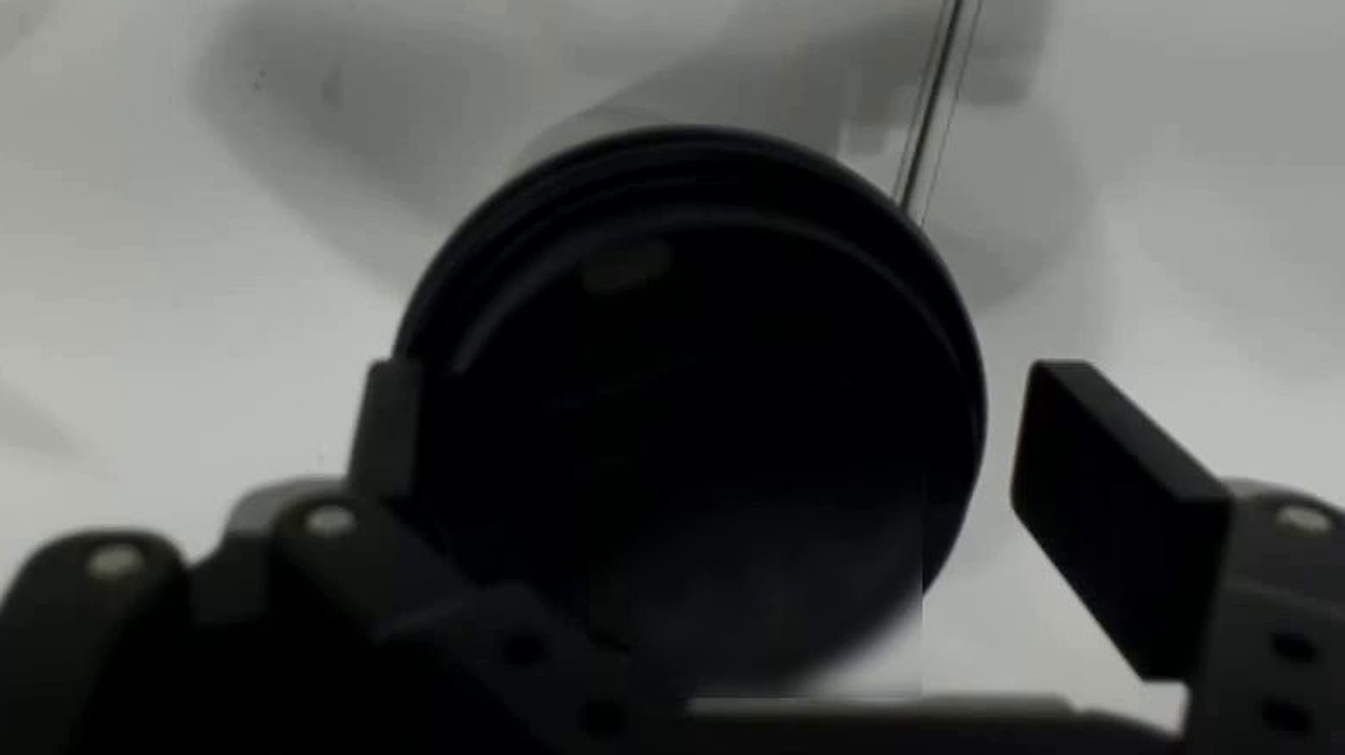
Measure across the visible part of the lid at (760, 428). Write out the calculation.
True size ~ 7.7 cm
Edge pixels: (443, 248), (954, 538)
Size in the image = sqrt((954 - 443)**2 + (538 - 248)**2) = 588 px
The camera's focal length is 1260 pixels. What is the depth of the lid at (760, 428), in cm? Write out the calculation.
Depth = focal length * true size / size in the image = 1260 * 7.7 / 588 = 16.5 cm
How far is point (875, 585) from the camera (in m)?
0.162
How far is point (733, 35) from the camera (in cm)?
24.4
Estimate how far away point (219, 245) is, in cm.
25.7
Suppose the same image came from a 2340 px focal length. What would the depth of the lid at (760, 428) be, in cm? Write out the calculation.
Depth = focal length * true size / size in the image = 2340 * 7.7 / 588 = 30.6 cm
